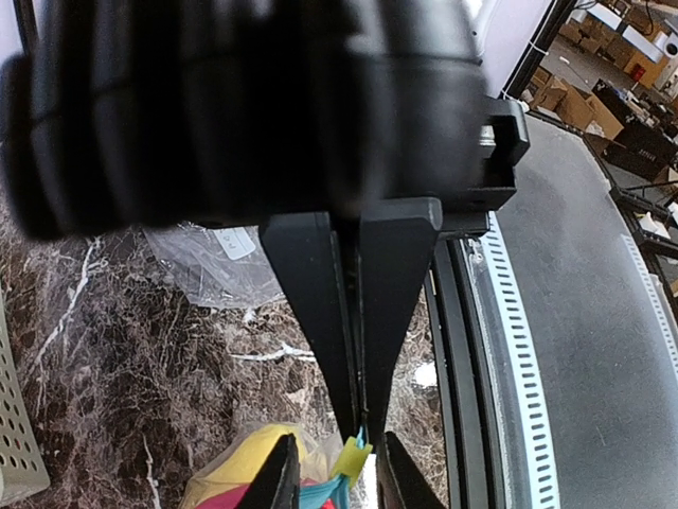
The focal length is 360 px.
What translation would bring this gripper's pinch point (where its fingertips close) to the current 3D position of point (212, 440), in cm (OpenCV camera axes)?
(-9.0, 8.3, 14.5)

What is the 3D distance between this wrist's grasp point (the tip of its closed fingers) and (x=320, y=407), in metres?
0.190

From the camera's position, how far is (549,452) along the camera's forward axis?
10.93 inches

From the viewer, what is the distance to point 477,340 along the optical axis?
334 millimetres

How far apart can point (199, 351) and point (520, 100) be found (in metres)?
0.813

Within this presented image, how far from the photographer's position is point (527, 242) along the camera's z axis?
1.422ft

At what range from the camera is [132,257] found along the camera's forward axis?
304 millimetres

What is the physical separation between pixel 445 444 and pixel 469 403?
0.151 ft

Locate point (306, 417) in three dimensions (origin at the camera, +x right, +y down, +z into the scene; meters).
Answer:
(-0.018, 0.125, 0.263)

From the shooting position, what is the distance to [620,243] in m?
0.506

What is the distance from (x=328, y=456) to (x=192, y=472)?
0.340ft

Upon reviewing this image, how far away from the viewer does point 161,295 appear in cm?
29.1

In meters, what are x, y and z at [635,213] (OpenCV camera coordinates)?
(0.659, -0.092, 0.590)

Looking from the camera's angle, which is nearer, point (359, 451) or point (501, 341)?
point (359, 451)

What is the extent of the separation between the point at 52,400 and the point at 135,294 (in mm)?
119

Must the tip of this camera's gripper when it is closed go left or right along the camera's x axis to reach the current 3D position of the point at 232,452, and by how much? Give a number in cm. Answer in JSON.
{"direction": "left", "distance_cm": 7.4}

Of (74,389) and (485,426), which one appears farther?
(485,426)

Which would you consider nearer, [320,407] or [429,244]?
[429,244]

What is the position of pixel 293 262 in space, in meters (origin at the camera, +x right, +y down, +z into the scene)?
(-0.009, 0.002, 0.094)

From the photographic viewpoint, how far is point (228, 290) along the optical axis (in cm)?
30.8

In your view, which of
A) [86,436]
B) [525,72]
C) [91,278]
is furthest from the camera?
[525,72]

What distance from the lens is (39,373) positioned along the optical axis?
0.222 metres

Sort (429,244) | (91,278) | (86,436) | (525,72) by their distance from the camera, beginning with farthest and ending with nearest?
(525,72), (91,278), (86,436), (429,244)

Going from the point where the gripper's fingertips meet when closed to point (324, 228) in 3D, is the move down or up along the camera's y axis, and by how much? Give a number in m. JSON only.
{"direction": "up", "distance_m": 0.061}

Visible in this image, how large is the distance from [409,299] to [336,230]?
0.083 feet

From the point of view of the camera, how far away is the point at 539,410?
0.302 m

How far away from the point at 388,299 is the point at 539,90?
10.862ft
